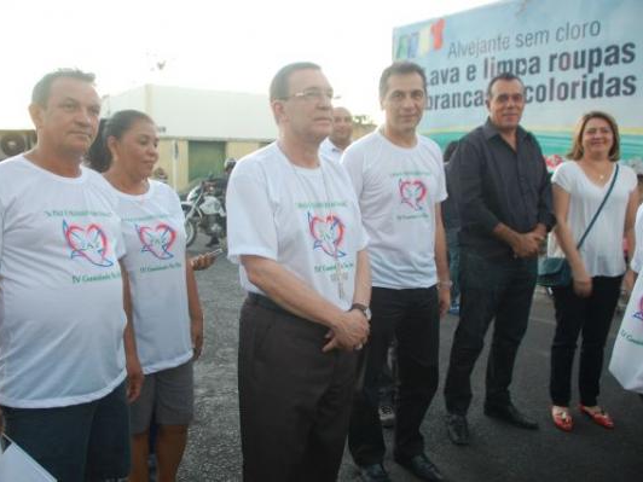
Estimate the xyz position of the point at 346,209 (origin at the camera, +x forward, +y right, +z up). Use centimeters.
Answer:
(228, 10, 13)

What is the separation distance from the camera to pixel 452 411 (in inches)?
136

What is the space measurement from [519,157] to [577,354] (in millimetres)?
2312

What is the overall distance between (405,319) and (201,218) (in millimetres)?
9163

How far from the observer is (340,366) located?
2211 mm

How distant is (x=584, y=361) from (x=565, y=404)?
309mm

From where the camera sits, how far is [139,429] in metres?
2.44

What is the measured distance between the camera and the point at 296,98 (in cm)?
214

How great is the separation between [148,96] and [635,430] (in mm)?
24916

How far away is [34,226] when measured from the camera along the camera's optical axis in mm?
1795

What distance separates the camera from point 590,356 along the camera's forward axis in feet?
11.9

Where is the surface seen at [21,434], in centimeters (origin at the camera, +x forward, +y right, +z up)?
(182, -99, -64)

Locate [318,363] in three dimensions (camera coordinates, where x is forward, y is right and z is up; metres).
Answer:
(2.12, -0.01, -0.46)

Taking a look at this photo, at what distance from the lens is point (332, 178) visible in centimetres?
229

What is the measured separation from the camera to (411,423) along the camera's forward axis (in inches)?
121

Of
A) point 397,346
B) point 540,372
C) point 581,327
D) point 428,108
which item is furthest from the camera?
point 428,108

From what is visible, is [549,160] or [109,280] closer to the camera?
[109,280]

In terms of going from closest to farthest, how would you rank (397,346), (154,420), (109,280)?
1. (109,280)
2. (154,420)
3. (397,346)

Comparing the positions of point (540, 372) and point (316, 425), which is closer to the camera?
point (316, 425)

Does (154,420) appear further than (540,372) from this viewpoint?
No

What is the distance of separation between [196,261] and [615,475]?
2545mm

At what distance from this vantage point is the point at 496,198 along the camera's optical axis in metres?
3.40

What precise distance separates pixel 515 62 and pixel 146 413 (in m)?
6.27
